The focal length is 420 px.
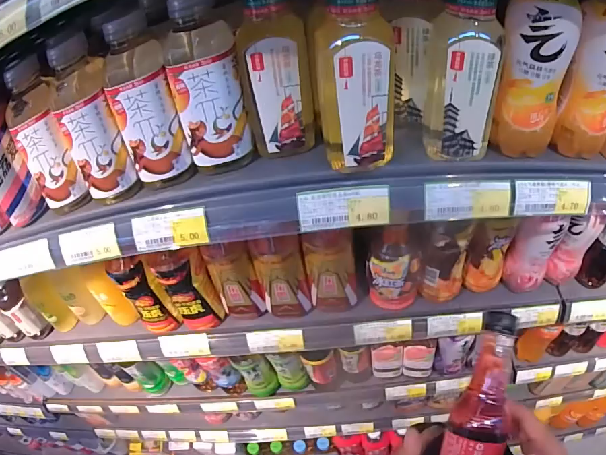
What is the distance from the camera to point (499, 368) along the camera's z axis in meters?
0.304

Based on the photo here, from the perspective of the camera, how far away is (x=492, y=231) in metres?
0.477

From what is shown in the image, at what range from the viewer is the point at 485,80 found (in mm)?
307

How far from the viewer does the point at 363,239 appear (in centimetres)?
55.7

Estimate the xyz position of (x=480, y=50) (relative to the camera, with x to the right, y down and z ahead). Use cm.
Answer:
(13.0, -14.9, 29.0)

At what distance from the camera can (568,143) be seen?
0.348m

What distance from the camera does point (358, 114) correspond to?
0.336 m

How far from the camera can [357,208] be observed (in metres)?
0.381

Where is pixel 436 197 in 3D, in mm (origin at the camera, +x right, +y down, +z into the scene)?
(122, -29, 372)

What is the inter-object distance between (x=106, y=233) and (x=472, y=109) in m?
0.377

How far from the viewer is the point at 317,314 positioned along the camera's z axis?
22.81 inches

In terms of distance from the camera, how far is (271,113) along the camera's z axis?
0.377 meters

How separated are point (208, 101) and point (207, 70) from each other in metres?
0.031

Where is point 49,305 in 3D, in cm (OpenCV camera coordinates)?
(-43.3, 10.1, 58.7)
